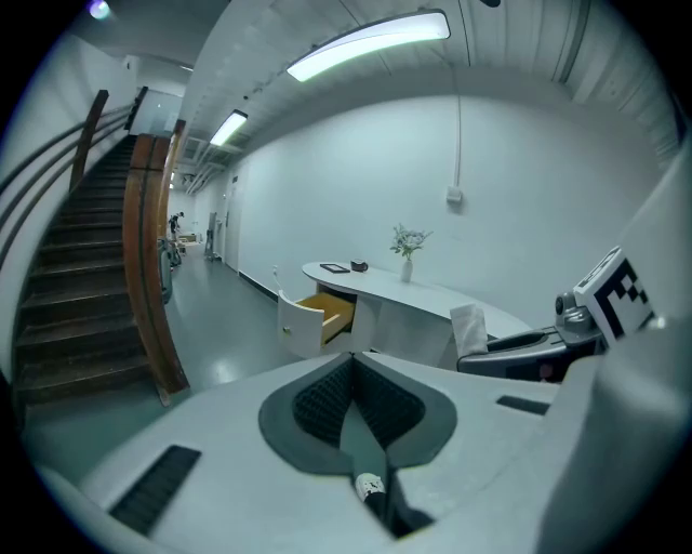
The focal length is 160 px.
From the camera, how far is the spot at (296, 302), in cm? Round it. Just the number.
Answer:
74
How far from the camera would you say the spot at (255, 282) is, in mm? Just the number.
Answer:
2268
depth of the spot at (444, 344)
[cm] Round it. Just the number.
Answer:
67
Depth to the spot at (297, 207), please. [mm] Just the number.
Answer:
1618
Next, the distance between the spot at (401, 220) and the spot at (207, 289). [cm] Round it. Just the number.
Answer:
251
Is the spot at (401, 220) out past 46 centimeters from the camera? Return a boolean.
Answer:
True
